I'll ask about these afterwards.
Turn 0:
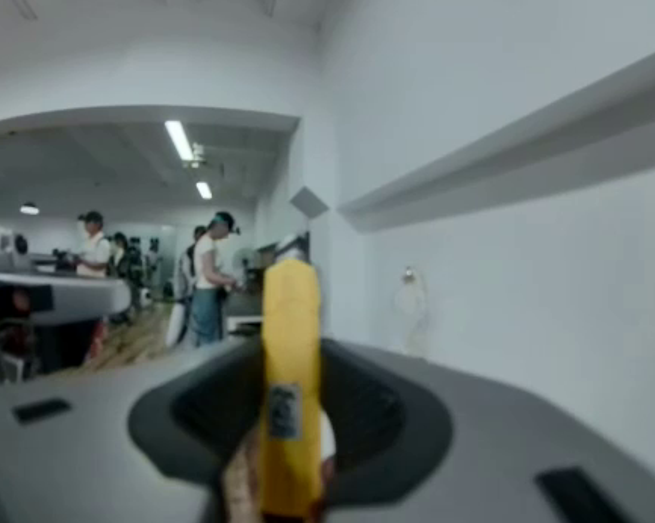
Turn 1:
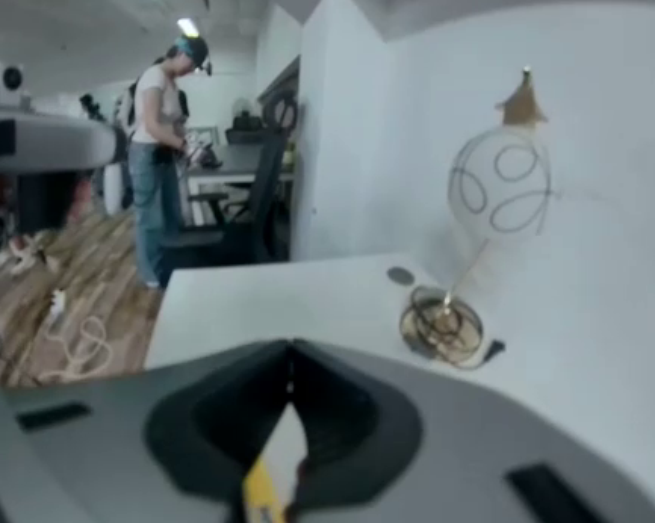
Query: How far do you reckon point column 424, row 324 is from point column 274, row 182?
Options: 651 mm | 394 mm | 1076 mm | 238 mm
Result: 651 mm
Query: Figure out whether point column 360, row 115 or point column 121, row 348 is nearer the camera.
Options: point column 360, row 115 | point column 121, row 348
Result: point column 360, row 115
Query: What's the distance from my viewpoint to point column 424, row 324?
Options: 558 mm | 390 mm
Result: 390 mm
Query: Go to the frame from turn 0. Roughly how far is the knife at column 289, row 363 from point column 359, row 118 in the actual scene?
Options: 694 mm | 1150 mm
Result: 1150 mm
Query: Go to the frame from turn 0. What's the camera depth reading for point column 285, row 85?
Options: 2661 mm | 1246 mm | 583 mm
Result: 1246 mm
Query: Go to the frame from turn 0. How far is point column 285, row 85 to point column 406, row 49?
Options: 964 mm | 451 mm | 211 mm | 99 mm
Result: 964 mm
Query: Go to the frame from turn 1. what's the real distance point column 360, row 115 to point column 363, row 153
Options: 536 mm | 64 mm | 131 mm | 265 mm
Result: 131 mm
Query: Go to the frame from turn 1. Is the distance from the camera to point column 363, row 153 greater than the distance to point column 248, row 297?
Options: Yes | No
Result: Yes
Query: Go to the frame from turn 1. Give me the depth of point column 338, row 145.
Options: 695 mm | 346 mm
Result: 695 mm
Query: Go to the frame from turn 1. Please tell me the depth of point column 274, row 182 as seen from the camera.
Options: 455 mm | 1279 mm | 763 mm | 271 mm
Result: 763 mm
